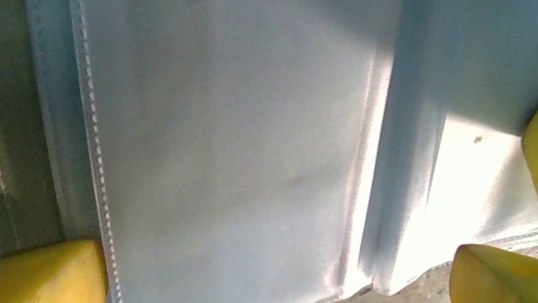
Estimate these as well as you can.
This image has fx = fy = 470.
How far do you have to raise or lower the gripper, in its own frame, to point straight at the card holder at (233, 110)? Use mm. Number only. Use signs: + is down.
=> -31
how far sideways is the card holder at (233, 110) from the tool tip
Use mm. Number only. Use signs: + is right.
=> -8
